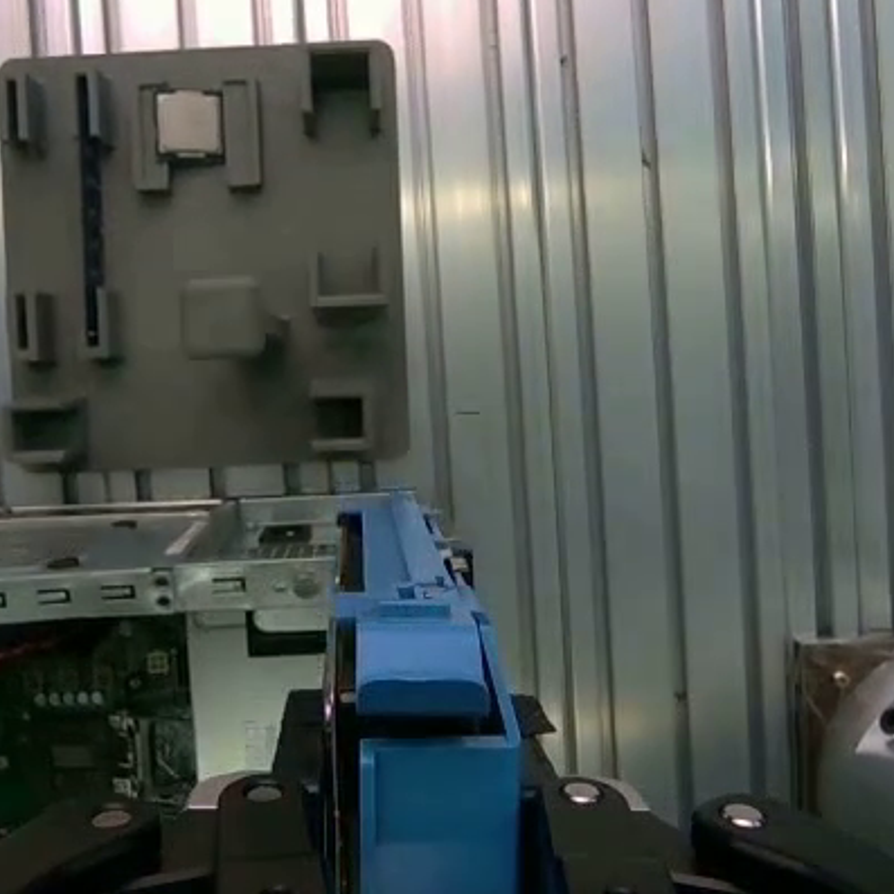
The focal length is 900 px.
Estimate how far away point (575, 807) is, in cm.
11.4
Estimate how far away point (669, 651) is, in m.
0.47
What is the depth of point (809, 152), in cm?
46.8
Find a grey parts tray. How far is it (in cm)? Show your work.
Pixel: (201, 199)
Endpoints: (192, 53), (208, 465)
Apparent size = √((208 − 192)² + (465 − 53)²) = 412 px
Actual size ≈ 21.5 cm
Distance = focal length × actual size / apparent size = 900 × 21.5 / 412 = 47.0 cm
